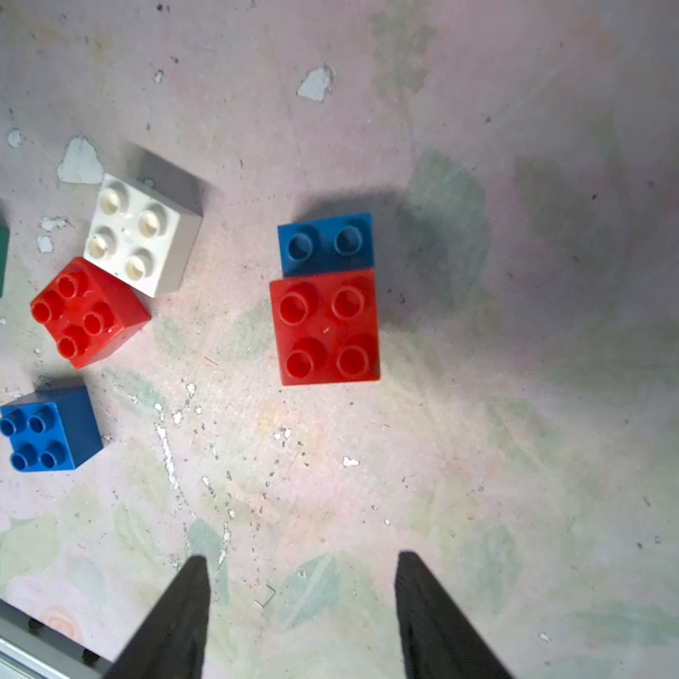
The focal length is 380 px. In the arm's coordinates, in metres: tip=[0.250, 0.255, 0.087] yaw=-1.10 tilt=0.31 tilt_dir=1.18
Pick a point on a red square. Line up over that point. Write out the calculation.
Red square: pixel (323, 307)
Spot straight below the gripper: (328, 431)
Gap right in the image: about 0.001 m
Gap up in the image: about 0.055 m
Image right, in the arm's axes = (cos(yaw), sin(yaw)) = (cos(-1.10), sin(-1.10)) = (0.454, -0.891)
Image up, in the arm's axes = (-sin(yaw), cos(yaw)) = (0.891, 0.454)
Move = gap right * image right + gap up * image up = 0.001 * (0.454, -0.891) + 0.055 * (0.891, 0.454) = (0.049, 0.024) m
Target = tip + move = (0.250, 0.255) + (0.049, 0.024) = (0.299, 0.279) m
Distance to move = sqrt(0.049^2 + 0.024^2) = 0.055 m
Lined up before the move (within 0.02 m)? 0.055 >= 0.02, so no
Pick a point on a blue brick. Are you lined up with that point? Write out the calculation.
Blue brick: pixel (48, 428)
Spot straight below the gripper: (328, 431)
Gap right in the image: about -0.123 m
Gap up in the image: about 0.000 m
Image right, in the arm's axes = (cos(yaw), sin(yaw)) = (cos(-1.10), sin(-1.10)) = (0.454, -0.891)
Image up, in the arm's axes = (-sin(yaw), cos(yaw)) = (0.891, 0.454)
Move = gap right * image right + gap up * image up = -0.123 * (0.454, -0.891) + 0.000 * (0.891, 0.454) = (-0.056, 0.110) m
Target = tip + move = (0.250, 0.255) + (-0.056, 0.110) = (0.194, 0.365) m
Distance to move = sqrt((-0.056)^2 + 0.110^2) = 0.123 m
Lined up (within 0.02 m)? 0.123 >= 0.02, so no
